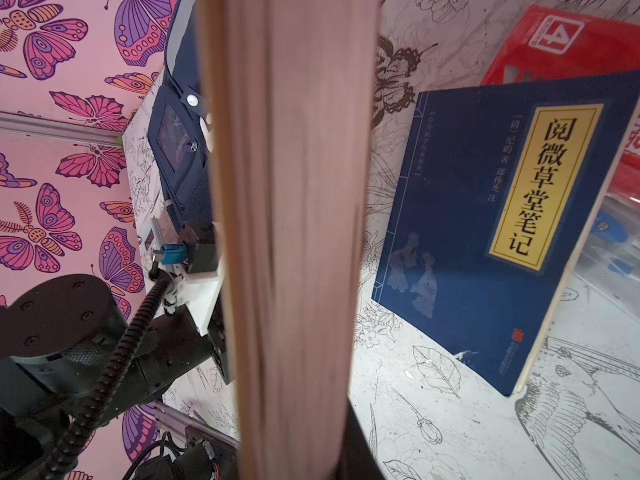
1. What is the distance between the camera and the red booklet near (589, 41)?
1: 18 centimeters 2: 32 centimeters
1: 18 centimeters
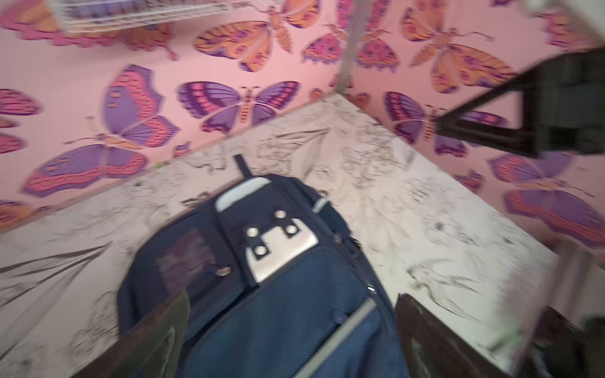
2. What is the distance between the camera and the bag near (278, 310)?
1: 7 centimeters 2: 14 centimeters 3: 28 centimeters 4: 58 centimeters
3: 28 centimeters
